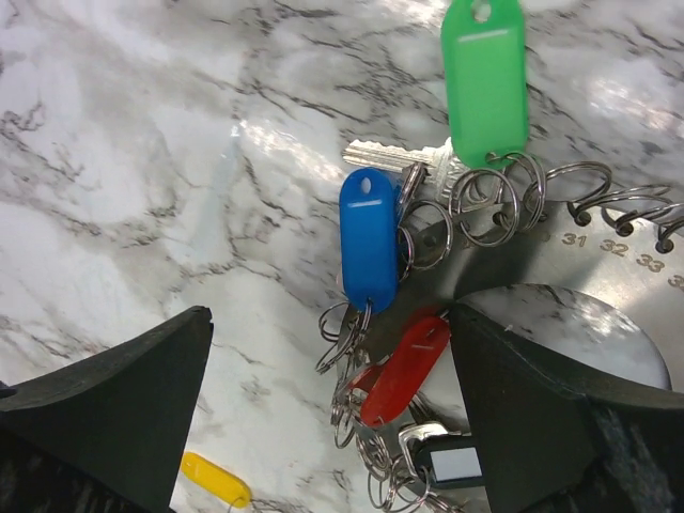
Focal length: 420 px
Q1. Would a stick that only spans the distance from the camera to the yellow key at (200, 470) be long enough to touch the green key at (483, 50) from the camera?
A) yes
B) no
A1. A

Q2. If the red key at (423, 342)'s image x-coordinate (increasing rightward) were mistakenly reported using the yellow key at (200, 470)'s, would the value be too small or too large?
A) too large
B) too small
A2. B

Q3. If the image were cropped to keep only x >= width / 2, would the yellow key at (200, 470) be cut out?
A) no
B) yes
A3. B

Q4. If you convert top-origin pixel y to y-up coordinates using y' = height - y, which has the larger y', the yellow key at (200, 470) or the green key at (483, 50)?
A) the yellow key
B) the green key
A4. B

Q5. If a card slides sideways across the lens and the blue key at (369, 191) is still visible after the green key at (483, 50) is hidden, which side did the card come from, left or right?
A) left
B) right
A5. B

